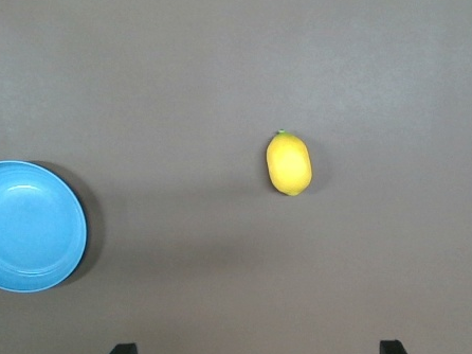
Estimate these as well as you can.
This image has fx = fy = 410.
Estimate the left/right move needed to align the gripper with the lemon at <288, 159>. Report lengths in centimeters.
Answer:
1.6cm to the right
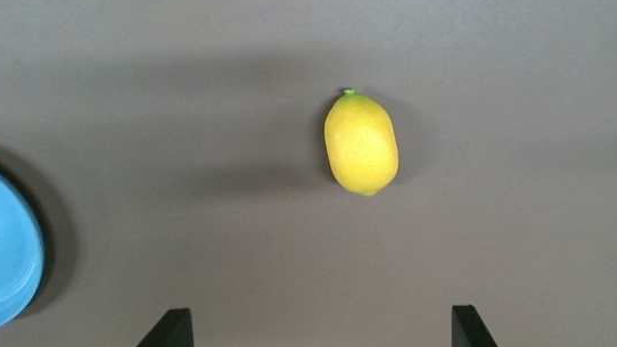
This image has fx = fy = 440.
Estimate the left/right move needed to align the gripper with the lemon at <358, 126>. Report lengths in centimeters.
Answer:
1.7cm to the right
